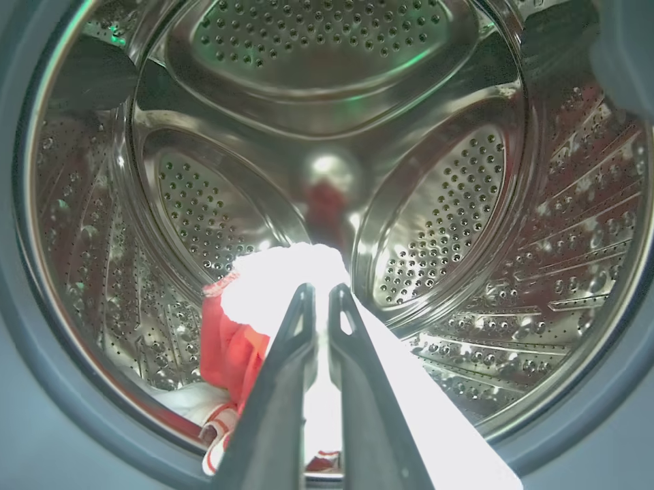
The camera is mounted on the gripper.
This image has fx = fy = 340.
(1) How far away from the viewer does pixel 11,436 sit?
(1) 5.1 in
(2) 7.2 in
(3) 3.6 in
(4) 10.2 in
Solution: 1
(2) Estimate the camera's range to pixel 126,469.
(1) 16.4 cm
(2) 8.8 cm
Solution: 1
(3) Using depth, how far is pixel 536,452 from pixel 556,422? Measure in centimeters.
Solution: 1.8 cm
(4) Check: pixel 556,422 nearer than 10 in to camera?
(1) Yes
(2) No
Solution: 1
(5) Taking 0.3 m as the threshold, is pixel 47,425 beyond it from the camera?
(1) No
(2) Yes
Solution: 1
